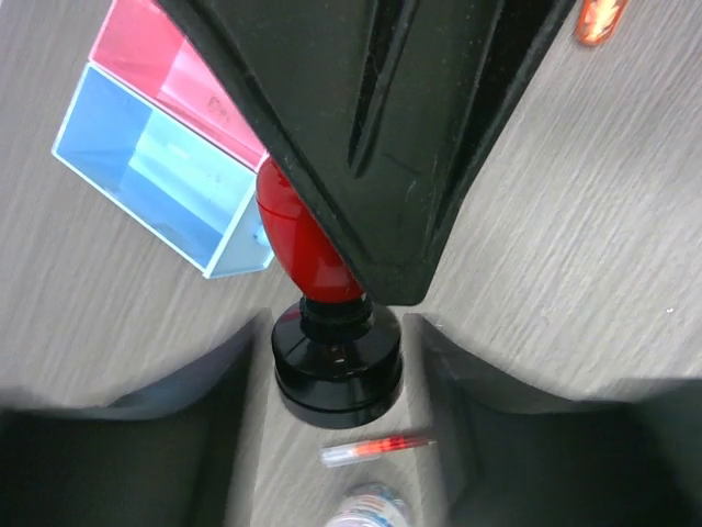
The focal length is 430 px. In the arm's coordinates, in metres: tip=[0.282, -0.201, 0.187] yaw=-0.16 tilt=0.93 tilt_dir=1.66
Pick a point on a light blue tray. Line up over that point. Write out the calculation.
Light blue tray: at (169, 178)
Spot straight below the gripper: (342, 318)
Error right in the picture ~ -0.214 m
Error up in the picture ~ 0.096 m
Picture right, in the arm's axes = (cos(yaw), sin(yaw)) = (cos(-0.16), sin(-0.16)) = (0.987, -0.159)
Picture up, in the arm's axes = (-sin(yaw), cos(yaw)) = (0.159, 0.987)
Move = error right * picture right + error up * picture up = -0.214 * (0.987, -0.159) + 0.096 * (0.159, 0.987) = (-0.196, 0.129) m
Target = tip + move = (0.282, -0.201) + (-0.196, 0.129) = (0.086, -0.072) m
Distance to move = sqrt((-0.196)**2 + 0.129**2) = 0.235 m
Lined up before the move (within 0.02 m)? 0.235 >= 0.02, so no
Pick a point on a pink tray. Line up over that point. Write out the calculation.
Pink tray: at (139, 48)
Spot straight below the gripper: (342, 318)
Error right in the picture ~ -0.210 m
Error up in the picture ~ 0.189 m
Picture right, in the arm's axes = (cos(yaw), sin(yaw)) = (cos(-0.16), sin(-0.16)) = (0.987, -0.159)
Picture up, in the arm's axes = (-sin(yaw), cos(yaw)) = (0.159, 0.987)
Move = error right * picture right + error up * picture up = -0.210 * (0.987, -0.159) + 0.189 * (0.159, 0.987) = (-0.177, 0.220) m
Target = tip + move = (0.282, -0.201) + (-0.177, 0.220) = (0.105, 0.019) m
Distance to move = sqrt((-0.177)**2 + 0.220**2) = 0.282 m
Lined up before the move (within 0.02 m)? 0.282 >= 0.02, so no
